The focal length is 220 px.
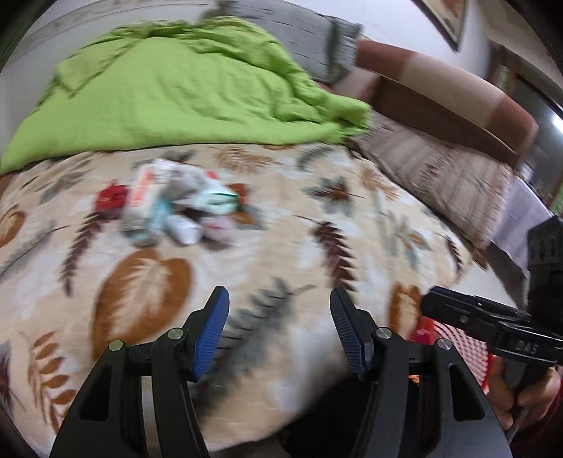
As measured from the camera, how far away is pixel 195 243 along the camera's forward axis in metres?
0.274

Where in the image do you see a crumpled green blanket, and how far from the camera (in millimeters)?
(175, 94), 456 millimeters

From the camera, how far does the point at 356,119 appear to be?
2.107 feet

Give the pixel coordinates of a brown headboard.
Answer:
[457,94]

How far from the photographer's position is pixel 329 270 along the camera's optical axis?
0.288 m

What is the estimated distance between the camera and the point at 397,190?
0.557 meters

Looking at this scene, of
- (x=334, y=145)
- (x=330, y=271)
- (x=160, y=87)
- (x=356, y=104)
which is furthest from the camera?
(x=334, y=145)

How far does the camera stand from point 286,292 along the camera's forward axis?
0.817 ft

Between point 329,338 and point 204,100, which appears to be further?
point 204,100

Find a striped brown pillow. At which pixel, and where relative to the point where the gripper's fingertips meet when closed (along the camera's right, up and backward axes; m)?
(432,175), offset (0.466, 0.214, -0.394)

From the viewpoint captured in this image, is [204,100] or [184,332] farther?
[204,100]

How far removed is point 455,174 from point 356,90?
0.596m

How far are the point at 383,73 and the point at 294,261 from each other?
38.38 inches

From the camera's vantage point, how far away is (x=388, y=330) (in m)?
0.075

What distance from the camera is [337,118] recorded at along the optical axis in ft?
2.144

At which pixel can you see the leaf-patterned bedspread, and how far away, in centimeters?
[316, 246], 31.7 centimeters

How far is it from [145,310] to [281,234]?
21.3 cm

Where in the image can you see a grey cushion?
(299, 31)

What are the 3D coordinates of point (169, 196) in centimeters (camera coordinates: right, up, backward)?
(-13.8, 4.8, -24.2)

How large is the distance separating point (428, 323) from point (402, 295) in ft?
0.218

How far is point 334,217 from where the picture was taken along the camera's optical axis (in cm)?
38.4

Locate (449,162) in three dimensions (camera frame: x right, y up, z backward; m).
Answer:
(0.557, 0.238, -0.521)
